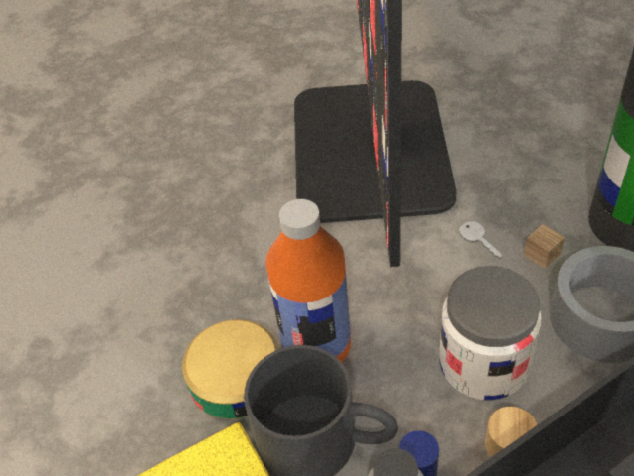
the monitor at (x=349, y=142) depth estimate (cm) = 88.8
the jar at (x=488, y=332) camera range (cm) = 60.3
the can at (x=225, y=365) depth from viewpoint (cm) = 67.2
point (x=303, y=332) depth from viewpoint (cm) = 65.6
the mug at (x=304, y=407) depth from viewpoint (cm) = 67.5
